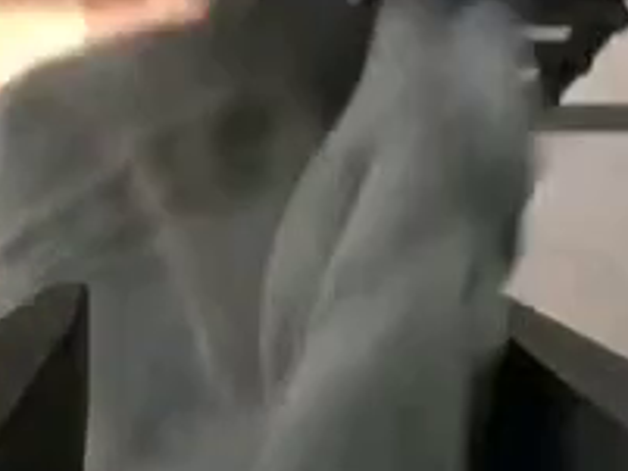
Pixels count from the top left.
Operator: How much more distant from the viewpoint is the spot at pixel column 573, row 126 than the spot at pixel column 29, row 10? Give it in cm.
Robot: 146.9 centimetres.
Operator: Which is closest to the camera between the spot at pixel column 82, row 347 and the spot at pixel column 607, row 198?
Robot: The spot at pixel column 82, row 347.
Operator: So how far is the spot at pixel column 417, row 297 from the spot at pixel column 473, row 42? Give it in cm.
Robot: 2.7 centimetres.
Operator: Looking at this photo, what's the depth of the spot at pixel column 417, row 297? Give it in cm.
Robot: 9.1 centimetres.
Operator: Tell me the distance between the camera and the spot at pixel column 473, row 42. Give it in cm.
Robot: 10.0 centimetres.
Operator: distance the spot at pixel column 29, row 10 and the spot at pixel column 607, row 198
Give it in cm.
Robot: 153.7 centimetres.
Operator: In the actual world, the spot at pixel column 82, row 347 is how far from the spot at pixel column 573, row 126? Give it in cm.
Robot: 196.1 centimetres.
